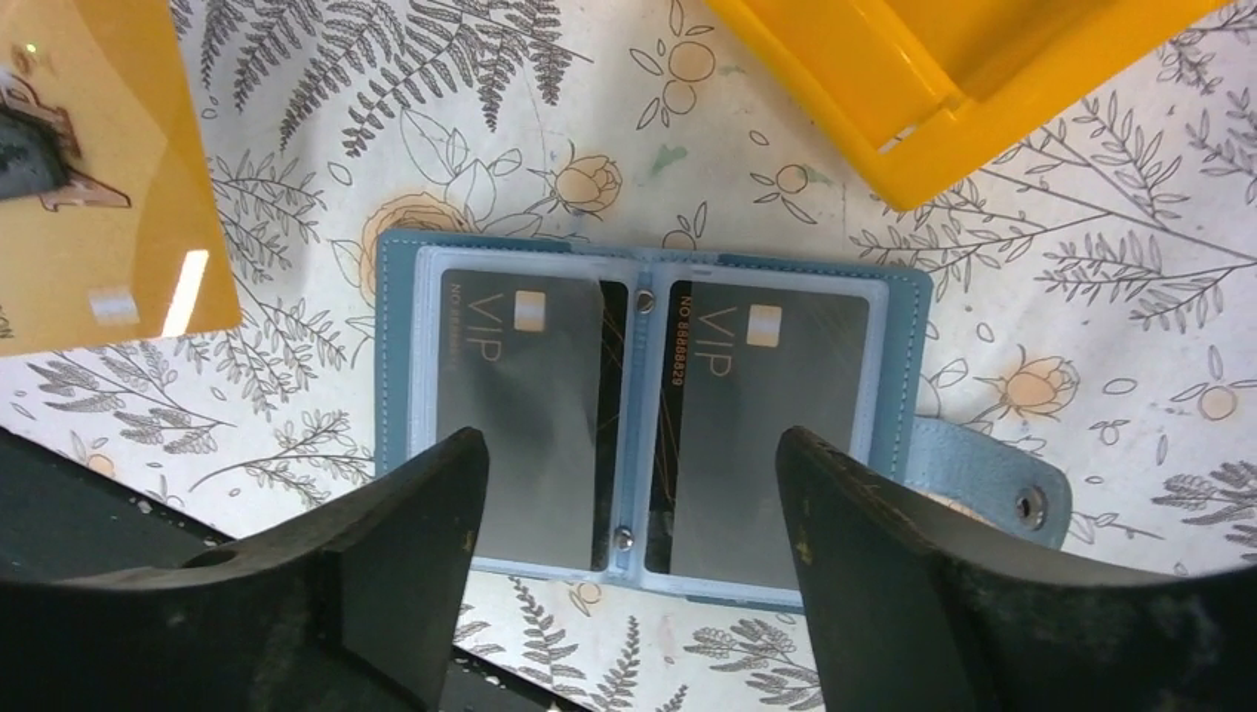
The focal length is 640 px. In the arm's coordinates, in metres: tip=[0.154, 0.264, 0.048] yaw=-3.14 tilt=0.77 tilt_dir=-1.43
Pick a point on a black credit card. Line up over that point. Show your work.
Black credit card: at (765, 344)
Going straight down, the gripper lands at: (647, 414)
Error right in the image ≈ 0.033 m
Error up in the image ≈ 0.020 m
Image right, in the arm's axes = (cos(yaw), sin(yaw)) = (cos(-3.14), sin(-3.14)) = (-1.000, -0.002)
Image up, in the arm's axes = (-sin(yaw), cos(yaw)) = (0.002, -1.000)
Move = error right * image right + error up * image up = 0.033 * (-1.000, -0.002) + 0.020 * (0.002, -1.000) = (-0.033, -0.020) m
Goal = tip + move = (0.154, 0.264) + (-0.033, -0.020) = (0.121, 0.244) m
Length of the move = sqrt((-0.033)^2 + (-0.020)^2) = 0.039 m
Lined up to begin with (within 0.02 m)? 0.039 >= 0.02, so no
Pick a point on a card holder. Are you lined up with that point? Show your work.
Card holder: at (630, 362)
Going straight down, the gripper lands at: (647, 414)
Error right in the image ≈ -0.004 m
Error up in the image ≈ 0.014 m
Image right, in the arm's axes = (cos(yaw), sin(yaw)) = (cos(-3.14), sin(-3.14)) = (-1.000, -0.002)
Image up, in the arm's axes = (-sin(yaw), cos(yaw)) = (0.002, -1.000)
Move = error right * image right + error up * image up = -0.004 * (-1.000, -0.002) + 0.014 * (0.002, -1.000) = (0.004, -0.014) m
Goal = tip + move = (0.154, 0.264) + (0.004, -0.014) = (0.158, 0.250) m
Length of the move = sqrt(0.004^2 + (-0.014)^2) = 0.015 m
Lined up (within 0.02 m)? 0.015 < 0.02, so yes
